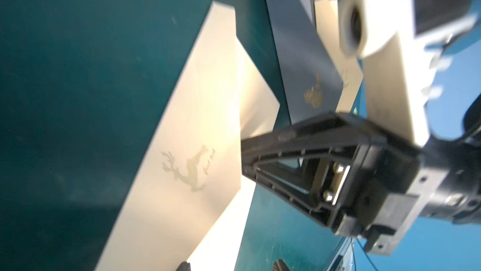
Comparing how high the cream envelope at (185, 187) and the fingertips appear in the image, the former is higher.
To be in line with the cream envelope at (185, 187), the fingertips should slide 3.1 cm to the left.
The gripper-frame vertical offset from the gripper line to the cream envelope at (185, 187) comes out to 1.7 cm up.
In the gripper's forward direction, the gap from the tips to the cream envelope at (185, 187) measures 3.8 cm.
